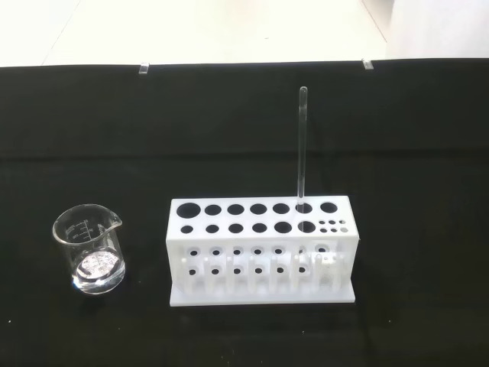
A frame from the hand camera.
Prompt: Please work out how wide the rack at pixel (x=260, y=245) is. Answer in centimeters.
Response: 13.2 cm

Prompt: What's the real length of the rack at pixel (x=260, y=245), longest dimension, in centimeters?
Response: 22.7 cm

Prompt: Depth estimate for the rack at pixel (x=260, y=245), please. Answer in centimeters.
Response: 56.0 cm

